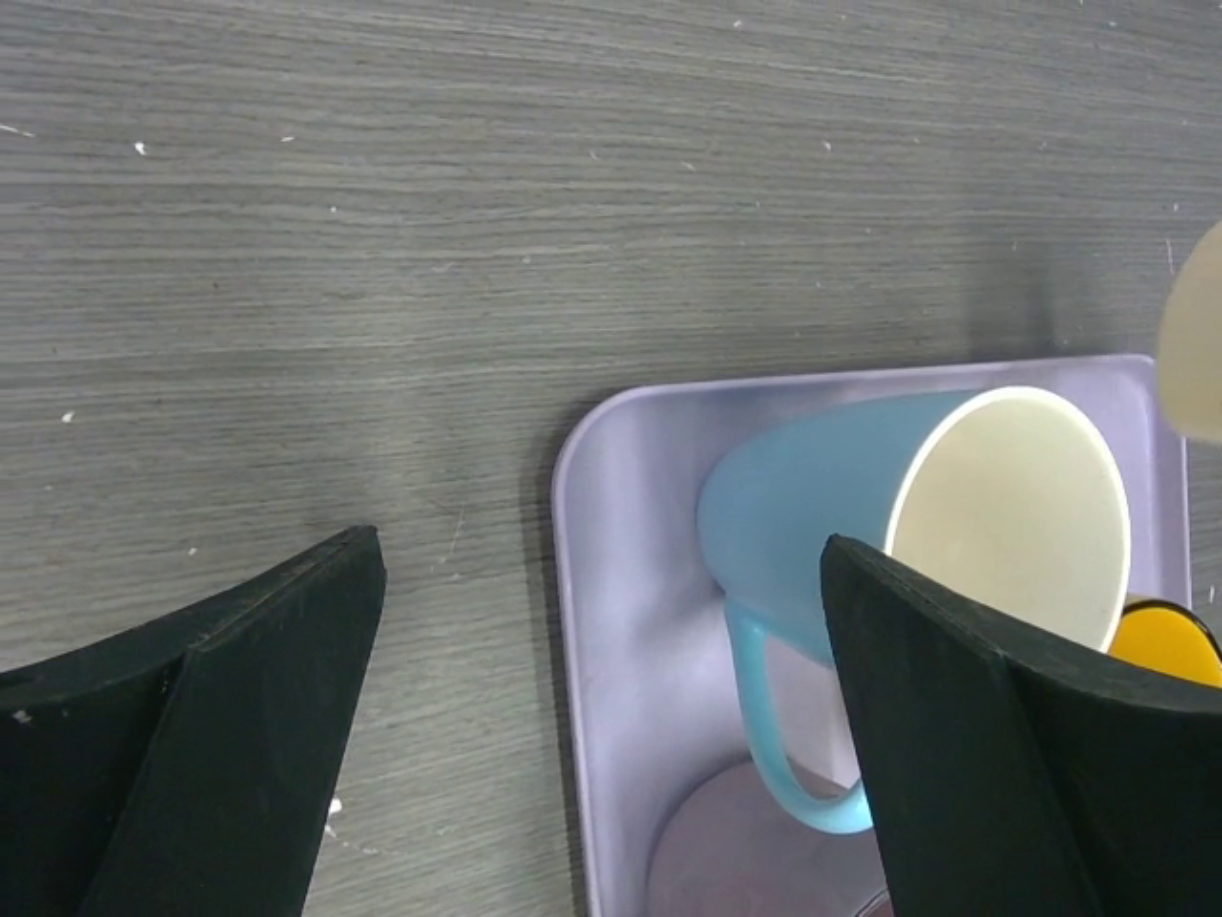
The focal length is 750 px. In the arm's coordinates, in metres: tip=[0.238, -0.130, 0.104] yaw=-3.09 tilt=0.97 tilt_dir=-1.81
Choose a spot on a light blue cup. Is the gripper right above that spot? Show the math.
Light blue cup: pixel (990, 491)
Where the gripper would land: (488, 524)
Gap right in the picture ≈ 0.123 m
Gap up in the picture ≈ 0.012 m
Picture right, in the arm's axes = (cos(yaw), sin(yaw)) = (cos(-3.09), sin(-3.09)) = (-0.999, -0.052)
Picture up, in the arm's axes = (-sin(yaw), cos(yaw)) = (0.052, -0.999)
Move = gap right × picture right + gap up × picture up = 0.123 × (-0.999, -0.052) + 0.012 × (0.052, -0.999) = (-0.122, -0.018) m
New position = tip + move = (0.238, -0.130) + (-0.122, -0.018) = (0.116, -0.148) m
Distance to move = √((-0.122)² + (-0.018)²) = 0.123 m
Lined up (within 0.02 m)? 0.123 ≥ 0.02, so no
